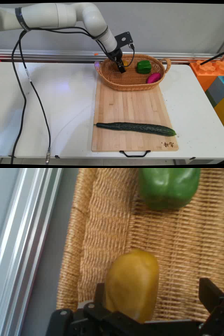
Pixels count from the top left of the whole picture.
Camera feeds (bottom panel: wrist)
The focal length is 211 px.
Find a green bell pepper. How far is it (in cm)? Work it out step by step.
Pixel: (167, 185)
Endpoints: (139, 188), (197, 188)
Apparent size = 197 - 139 = 58 px
Real size ~ 5.8 cm
Depth = focal length * real size / apparent size = 211 * 5.8 / 58 = 21.1 cm
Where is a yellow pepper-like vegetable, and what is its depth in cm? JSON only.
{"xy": [133, 283], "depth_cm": 20.5}
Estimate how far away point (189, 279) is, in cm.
23.6
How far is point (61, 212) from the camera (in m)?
0.487
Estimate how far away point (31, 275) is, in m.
0.442
